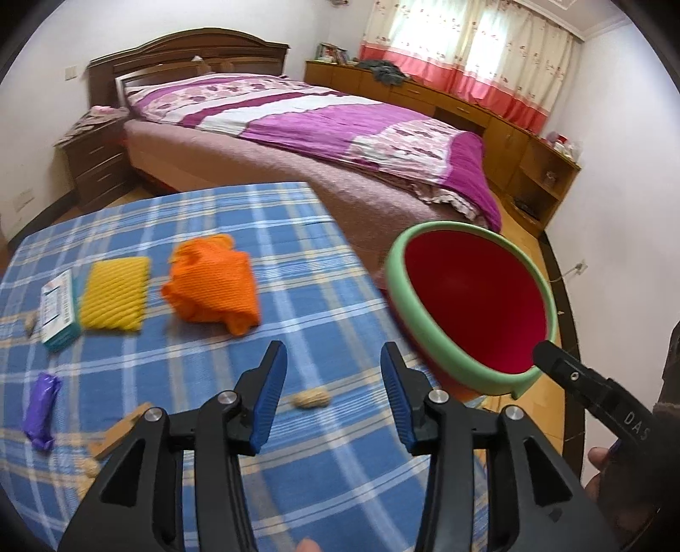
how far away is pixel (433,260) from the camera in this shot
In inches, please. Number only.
14.6
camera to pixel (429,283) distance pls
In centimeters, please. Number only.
40.2
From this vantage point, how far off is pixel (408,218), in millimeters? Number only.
640
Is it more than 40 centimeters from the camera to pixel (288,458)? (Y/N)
N
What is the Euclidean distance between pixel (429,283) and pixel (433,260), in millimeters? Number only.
45
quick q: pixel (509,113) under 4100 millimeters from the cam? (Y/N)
Y
